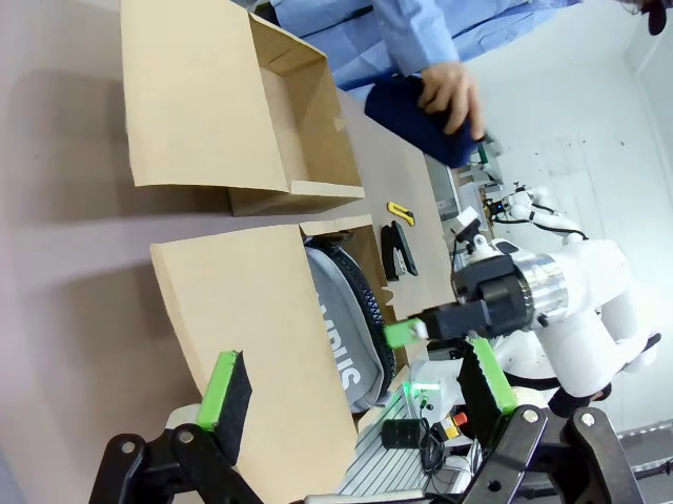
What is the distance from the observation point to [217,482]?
76 mm

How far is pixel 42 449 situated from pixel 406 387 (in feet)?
3.121

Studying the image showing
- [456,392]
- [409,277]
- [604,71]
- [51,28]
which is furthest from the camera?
[604,71]

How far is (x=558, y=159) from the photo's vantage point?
267.8 centimetres

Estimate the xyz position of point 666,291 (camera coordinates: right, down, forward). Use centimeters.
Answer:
(275.1, 28.2, 231.6)

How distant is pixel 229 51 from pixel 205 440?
0.364 meters

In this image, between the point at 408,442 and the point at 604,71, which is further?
the point at 604,71

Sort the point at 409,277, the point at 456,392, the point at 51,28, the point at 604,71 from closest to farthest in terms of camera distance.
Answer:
1. the point at 51,28
2. the point at 409,277
3. the point at 456,392
4. the point at 604,71

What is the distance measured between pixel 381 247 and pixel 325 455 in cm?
50.0

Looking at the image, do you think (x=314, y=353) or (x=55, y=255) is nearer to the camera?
(x=55, y=255)

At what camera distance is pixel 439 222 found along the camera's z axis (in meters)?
1.154

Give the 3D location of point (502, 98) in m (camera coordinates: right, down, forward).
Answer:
(1.394, -1.343, 2.813)

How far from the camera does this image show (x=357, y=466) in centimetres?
76.3

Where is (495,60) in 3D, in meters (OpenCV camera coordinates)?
(1.284, -1.591, 2.607)

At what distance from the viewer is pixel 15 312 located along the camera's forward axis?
0.210m

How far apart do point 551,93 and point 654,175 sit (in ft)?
3.681

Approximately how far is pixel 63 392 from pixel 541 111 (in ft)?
11.058

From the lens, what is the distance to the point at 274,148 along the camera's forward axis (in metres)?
0.380

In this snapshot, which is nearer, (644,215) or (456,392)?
(456,392)

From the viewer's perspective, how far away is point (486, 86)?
2854 mm

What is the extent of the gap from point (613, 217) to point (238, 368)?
3.315 meters

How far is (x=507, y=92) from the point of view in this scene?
2.783 metres

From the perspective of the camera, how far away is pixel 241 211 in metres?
0.427
